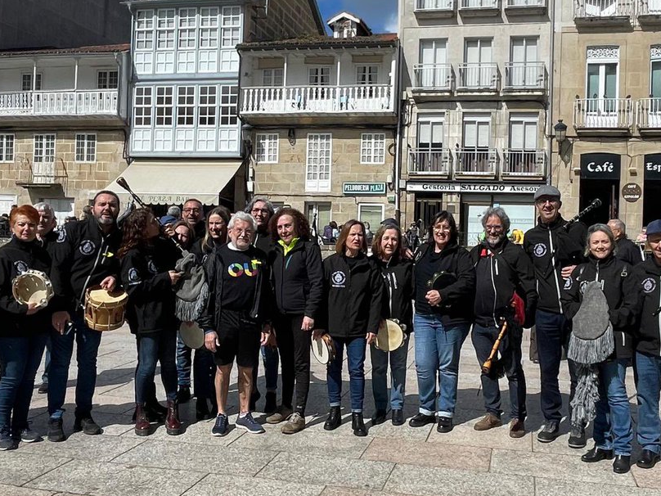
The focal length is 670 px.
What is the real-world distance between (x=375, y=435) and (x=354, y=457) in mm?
641

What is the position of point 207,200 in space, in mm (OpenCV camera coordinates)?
(-4790, -1869, 26467)

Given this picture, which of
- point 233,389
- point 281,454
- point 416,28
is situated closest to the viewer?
point 281,454

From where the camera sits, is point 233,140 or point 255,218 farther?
point 233,140

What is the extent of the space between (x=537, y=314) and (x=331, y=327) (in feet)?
5.75

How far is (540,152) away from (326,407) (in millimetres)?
20584

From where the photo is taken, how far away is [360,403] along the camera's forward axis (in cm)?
569

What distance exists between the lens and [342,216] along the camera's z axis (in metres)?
27.0

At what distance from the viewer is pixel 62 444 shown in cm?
537

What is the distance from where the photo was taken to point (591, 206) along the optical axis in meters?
8.28

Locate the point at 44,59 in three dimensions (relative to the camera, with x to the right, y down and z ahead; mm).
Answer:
(-12256, -8098, 29344)

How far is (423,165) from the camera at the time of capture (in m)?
26.0

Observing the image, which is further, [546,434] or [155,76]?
[155,76]

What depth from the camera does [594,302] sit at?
499cm

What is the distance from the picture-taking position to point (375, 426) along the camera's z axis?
591 cm

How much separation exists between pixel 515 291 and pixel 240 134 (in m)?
23.5

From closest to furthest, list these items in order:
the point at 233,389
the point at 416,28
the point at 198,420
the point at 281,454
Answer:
the point at 281,454 < the point at 198,420 < the point at 233,389 < the point at 416,28

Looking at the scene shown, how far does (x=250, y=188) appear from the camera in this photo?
2777cm

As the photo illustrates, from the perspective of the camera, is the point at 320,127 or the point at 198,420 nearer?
the point at 198,420

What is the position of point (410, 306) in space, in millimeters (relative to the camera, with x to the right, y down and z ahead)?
(726, 531, 6101)

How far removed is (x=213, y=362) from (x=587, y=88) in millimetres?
22567

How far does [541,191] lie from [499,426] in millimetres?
2092

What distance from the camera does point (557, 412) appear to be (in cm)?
561
